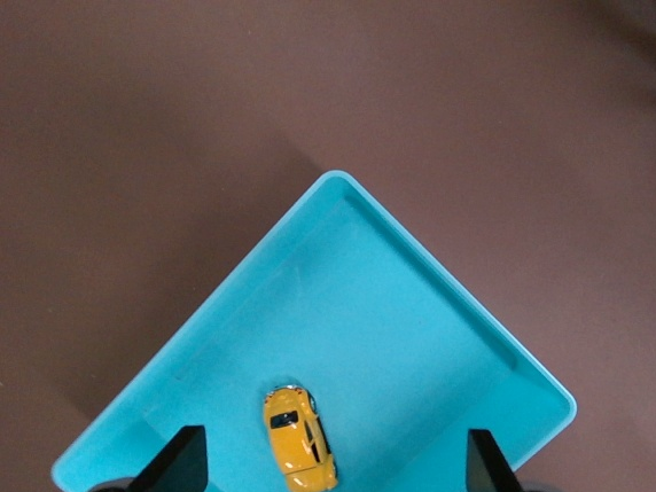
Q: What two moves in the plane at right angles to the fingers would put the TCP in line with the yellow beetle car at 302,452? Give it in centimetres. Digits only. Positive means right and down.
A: (-4.7, 12.3)
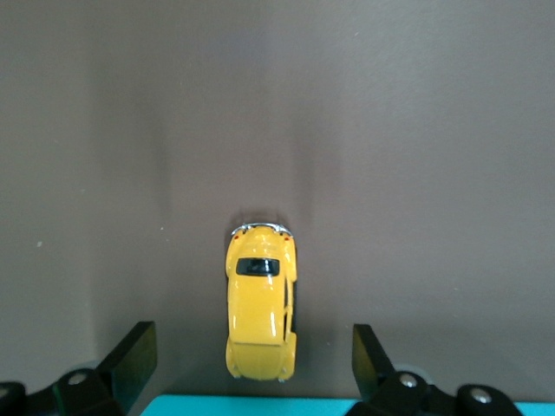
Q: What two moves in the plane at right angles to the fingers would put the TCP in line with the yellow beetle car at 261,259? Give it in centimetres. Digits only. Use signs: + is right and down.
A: (0.1, -2.7)
